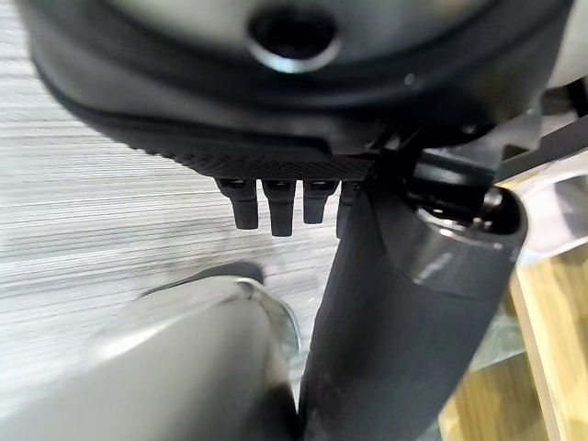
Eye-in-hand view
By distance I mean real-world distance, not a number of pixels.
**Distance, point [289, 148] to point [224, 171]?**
2.8cm.

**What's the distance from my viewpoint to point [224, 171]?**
8.1cm.

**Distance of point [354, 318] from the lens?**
6.1cm.

